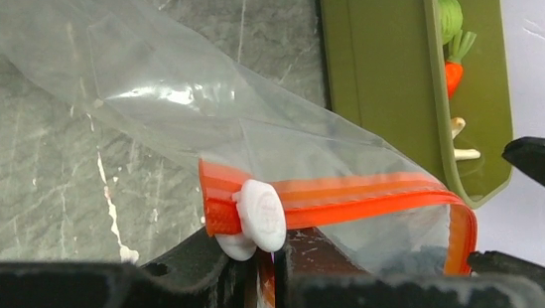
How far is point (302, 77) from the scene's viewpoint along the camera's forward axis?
1.716 ft

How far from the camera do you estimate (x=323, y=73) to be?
557 millimetres

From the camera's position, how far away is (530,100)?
70.0cm

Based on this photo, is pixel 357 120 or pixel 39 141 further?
pixel 357 120

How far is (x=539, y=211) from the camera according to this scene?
2.431 feet

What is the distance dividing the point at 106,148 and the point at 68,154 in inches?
1.16

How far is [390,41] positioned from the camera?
0.458 meters

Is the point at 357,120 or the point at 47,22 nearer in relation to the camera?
the point at 47,22

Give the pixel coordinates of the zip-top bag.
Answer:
(143,83)

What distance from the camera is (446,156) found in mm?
429

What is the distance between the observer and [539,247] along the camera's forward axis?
0.755 metres

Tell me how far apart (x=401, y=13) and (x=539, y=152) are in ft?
1.033

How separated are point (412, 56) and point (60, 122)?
0.336 meters

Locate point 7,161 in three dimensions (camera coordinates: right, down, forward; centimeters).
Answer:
(-17.4, 0.5, 28.6)

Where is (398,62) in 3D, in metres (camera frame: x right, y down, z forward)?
(0.136, -0.099, 0.454)

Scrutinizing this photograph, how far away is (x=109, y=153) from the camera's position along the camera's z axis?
338 millimetres

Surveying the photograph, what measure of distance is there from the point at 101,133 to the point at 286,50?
0.818 ft

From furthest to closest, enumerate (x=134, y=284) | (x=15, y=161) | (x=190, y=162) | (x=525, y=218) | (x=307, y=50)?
(x=525, y=218) > (x=307, y=50) > (x=190, y=162) > (x=15, y=161) > (x=134, y=284)
